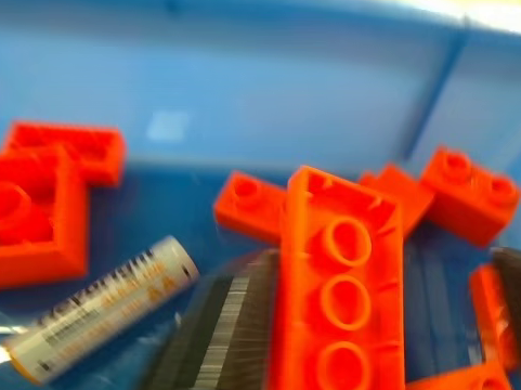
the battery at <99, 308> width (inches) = 0.6
